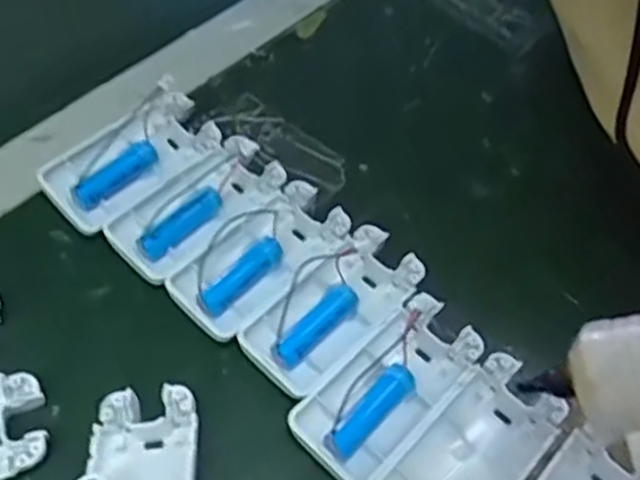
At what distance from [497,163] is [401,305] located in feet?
0.399

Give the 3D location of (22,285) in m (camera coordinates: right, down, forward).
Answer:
(-0.149, 0.023, 0.347)

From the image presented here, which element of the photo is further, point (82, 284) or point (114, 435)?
point (82, 284)

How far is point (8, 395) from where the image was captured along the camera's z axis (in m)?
0.301

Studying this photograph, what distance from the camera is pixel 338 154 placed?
1.327 ft

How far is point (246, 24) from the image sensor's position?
0.458 m

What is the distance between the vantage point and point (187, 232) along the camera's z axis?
1.170ft

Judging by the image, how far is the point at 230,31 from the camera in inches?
17.80

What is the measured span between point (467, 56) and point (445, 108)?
0.142ft

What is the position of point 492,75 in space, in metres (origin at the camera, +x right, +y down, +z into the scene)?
(0.109, -0.105, 0.445)

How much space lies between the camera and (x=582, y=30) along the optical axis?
1.201ft

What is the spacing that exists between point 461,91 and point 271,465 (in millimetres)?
260

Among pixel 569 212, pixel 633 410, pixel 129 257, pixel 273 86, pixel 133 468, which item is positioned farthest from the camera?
pixel 273 86

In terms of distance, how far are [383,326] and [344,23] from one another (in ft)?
0.745

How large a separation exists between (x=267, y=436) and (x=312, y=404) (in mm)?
25

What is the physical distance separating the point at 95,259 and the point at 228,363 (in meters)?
0.089

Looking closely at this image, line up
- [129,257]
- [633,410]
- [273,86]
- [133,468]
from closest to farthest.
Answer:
[633,410]
[133,468]
[129,257]
[273,86]

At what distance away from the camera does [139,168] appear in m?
0.373

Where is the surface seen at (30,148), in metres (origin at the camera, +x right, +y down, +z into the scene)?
(-0.163, -0.051, 0.390)

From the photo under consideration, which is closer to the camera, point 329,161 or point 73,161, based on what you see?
point 73,161

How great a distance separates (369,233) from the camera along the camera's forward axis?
361 millimetres

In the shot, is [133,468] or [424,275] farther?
[424,275]

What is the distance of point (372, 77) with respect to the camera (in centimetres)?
44.3
